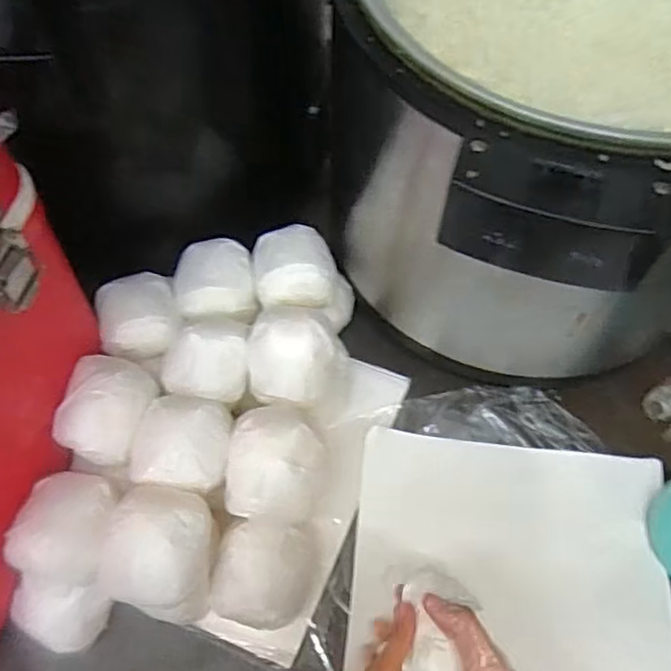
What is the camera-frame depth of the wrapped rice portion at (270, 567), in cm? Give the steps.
Edge pixels: (264, 518), (264, 629)
Physical size parallel to the image plane ≈ 8.7 cm
Size in pixels = 629 - 518 = 111 px
Focal length ≈ 650 px
Depth = focal length * physical size / size in pixels = 650 * 8.7 / 111 = 50.9 cm
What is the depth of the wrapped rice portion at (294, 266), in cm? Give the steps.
Edge pixels: (253, 266), (336, 266)
Physical size parallel to the image plane ≈ 7.4 cm
Size in pixels = 336 - 253 = 83 px
Depth = focal length * physical size / size in pixels = 650 * 7.4 / 83 = 58.0 cm
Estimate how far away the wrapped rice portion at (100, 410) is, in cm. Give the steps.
Edge pixels: (126, 359), (79, 457)
Physical size parallel to the image plane ≈ 8.4 cm
Size in pixels = sqrt((126 - 79)^2 + (457 - 359)^2) = 109 px
Depth = focal length * physical size / size in pixels = 650 * 8.4 / 109 = 50.1 cm
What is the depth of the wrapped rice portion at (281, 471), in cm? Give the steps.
Edge pixels: (275, 405), (275, 518)
Physical size parallel to the image plane ≈ 8.5 cm
Size in pixels = 518 - 405 = 113 px
Depth = focal length * physical size / size in pixels = 650 * 8.5 / 113 = 48.9 cm
